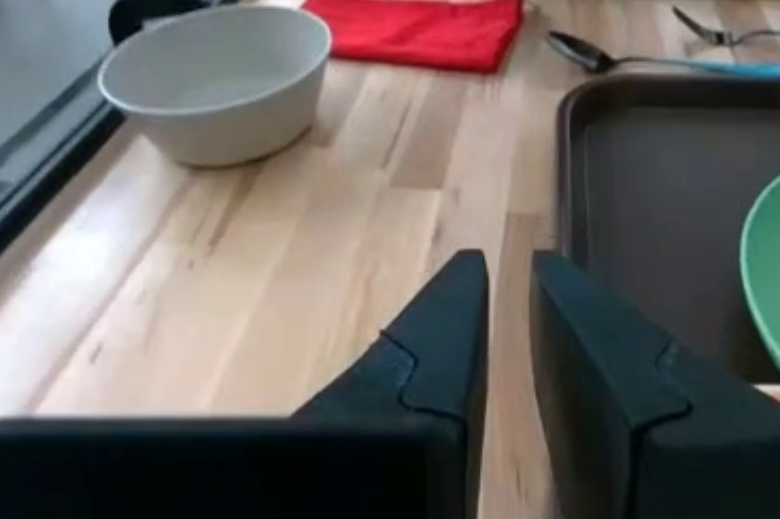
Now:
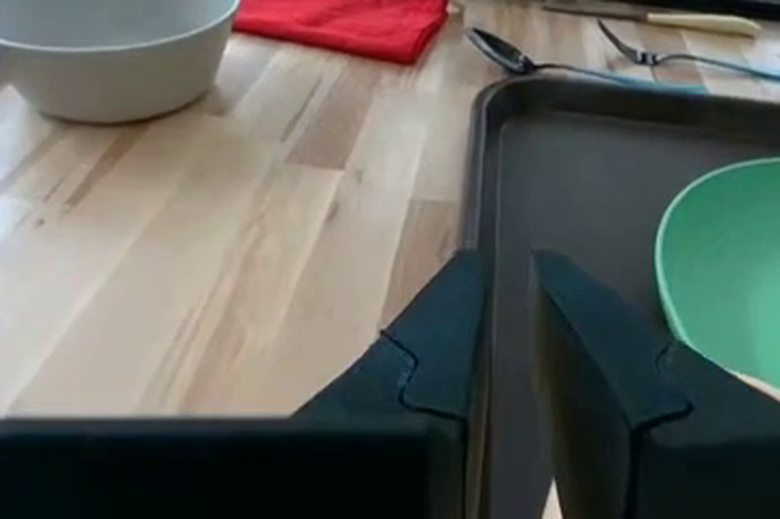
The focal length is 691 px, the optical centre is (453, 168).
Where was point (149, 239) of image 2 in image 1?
[283, 273]
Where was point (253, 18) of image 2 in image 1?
[344, 42]
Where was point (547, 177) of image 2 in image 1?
[633, 179]
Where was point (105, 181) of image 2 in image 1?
[237, 221]
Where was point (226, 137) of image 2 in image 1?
[334, 167]
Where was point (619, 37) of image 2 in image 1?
[696, 20]
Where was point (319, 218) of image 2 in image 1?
[426, 240]
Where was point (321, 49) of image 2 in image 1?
[409, 67]
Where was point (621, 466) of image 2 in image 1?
on the gripper
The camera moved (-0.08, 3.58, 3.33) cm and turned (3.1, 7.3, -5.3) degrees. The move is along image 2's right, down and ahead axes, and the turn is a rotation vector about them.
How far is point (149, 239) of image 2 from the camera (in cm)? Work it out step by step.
In image 1: (283, 273)
Lens distortion: small
Without the rotation = (283, 273) rotated by (-3.1, -7.3, 5.3) degrees = (173, 296)
Parallax in y = 296 - 239 = 57 px
Pixels from centre = 296 - 168 = 128 px
Depth = (focal length × move down - pixels from centre × move ahead) / parallax = (691 × 3.58 - 128 × 3.33) / 57 = (2473.78 - 426.24) / 57 = 2047.54 / 57 = 35.9 cm
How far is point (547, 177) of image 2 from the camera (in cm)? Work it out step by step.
In image 1: (633, 179)
Lens distortion: small
Without the rotation = (633, 179) rotated by (-3.1, -7.3, 5.3) degrees = (539, 228)
Parallax in y = 228 - 177 = 51 px
Pixels from centre = 228 - 168 = 60 px
Depth = (focal length × move down - pixels from centre × move ahead) / parallax = (691 × 3.58 - 60 × 3.33) / 51 = (2473.78 - 199.8) / 51 = 2273.98 / 51 = 44.6 cm
